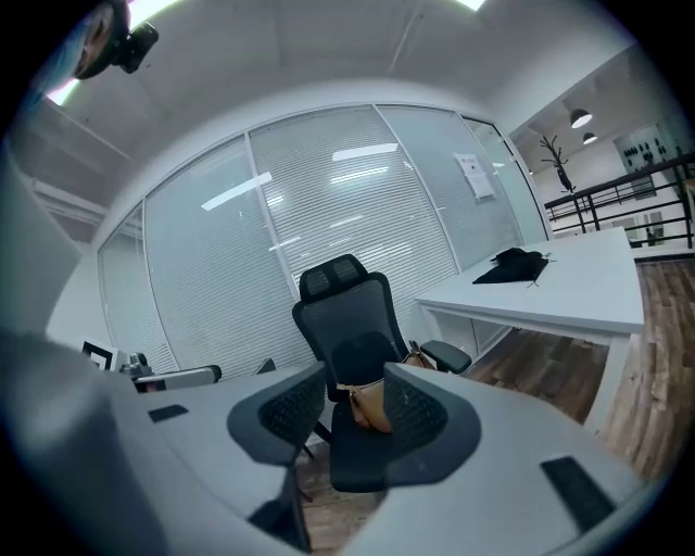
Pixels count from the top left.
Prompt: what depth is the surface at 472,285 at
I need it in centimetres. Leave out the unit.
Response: 74.5

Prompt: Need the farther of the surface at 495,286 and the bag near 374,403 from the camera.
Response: surface at 495,286

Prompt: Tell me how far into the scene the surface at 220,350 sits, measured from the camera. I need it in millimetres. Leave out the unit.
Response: 859

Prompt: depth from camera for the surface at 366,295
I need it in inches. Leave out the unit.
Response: 32.9

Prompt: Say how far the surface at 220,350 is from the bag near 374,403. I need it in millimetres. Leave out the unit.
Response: 989

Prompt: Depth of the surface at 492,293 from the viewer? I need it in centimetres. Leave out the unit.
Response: 54.5

